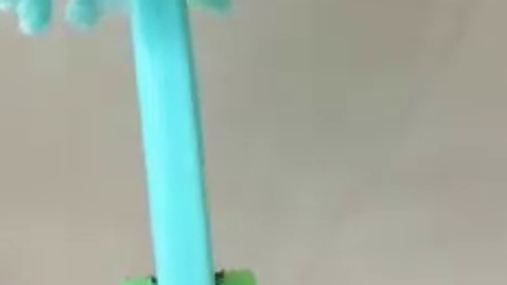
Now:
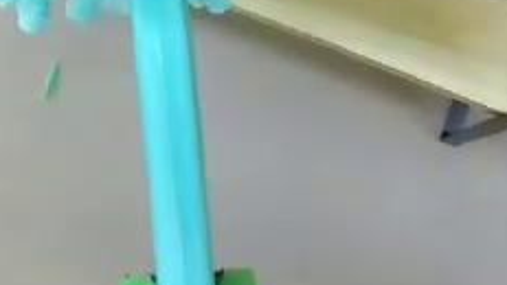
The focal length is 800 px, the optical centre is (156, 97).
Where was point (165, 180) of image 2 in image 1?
moved
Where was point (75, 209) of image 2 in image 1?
hidden
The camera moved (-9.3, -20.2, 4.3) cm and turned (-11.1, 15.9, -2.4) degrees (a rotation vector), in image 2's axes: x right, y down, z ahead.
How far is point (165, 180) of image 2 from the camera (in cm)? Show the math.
Match in image 1: it moved, so can't triangulate
Estimated depth ≈ 12.1 cm
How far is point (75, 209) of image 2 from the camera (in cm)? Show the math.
Match in image 1: hidden, so can't triangulate
Estimated depth ≈ 51.9 cm
